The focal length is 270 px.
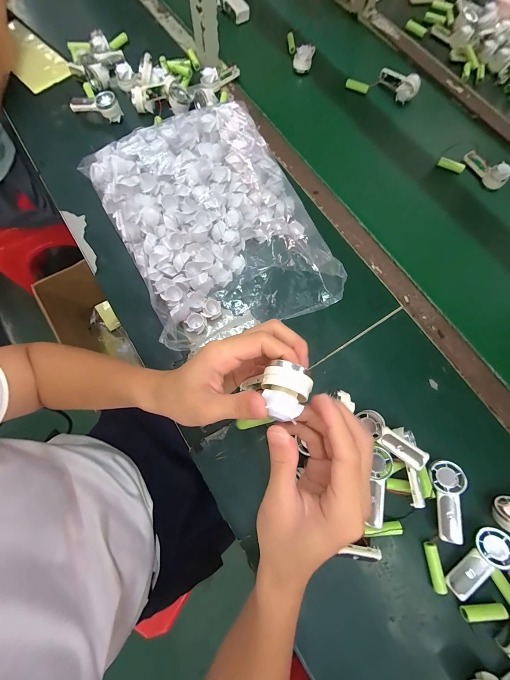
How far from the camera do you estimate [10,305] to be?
122.8cm

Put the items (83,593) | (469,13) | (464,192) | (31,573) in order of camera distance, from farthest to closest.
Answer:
(469,13) > (464,192) > (83,593) > (31,573)

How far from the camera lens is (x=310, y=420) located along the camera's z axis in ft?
0.713

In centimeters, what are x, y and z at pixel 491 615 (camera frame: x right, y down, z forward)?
(27.7, 32.2, 31.1)

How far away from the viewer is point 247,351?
0.210 m

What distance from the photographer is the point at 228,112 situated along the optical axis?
438 millimetres

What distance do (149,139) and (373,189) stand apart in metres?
0.513

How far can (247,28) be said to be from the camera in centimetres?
65.1

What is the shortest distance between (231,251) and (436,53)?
722 mm

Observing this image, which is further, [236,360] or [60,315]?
[60,315]

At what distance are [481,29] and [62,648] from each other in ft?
3.929

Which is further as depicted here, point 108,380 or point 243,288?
point 243,288

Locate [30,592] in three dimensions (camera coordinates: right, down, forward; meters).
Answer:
(-0.186, 0.209, 0.226)

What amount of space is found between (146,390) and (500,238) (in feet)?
2.416

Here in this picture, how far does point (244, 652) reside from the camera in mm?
235

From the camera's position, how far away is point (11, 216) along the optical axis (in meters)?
0.705

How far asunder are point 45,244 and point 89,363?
0.778 m

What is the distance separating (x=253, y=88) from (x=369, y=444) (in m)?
0.834

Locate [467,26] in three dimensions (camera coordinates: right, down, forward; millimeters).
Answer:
(465, -686, 578)

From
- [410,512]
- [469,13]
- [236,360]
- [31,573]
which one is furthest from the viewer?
[469,13]

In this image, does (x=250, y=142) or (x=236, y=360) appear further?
(x=250, y=142)

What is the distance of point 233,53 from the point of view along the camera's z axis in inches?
26.38

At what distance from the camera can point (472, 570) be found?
0.319m
